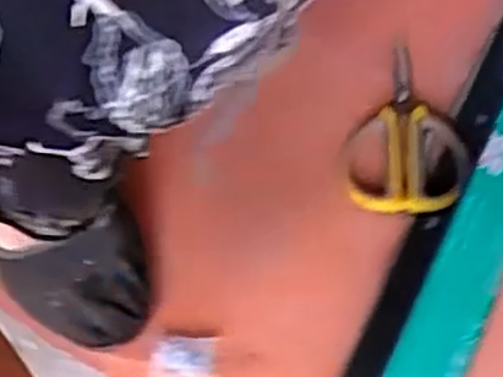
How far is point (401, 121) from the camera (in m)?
0.649
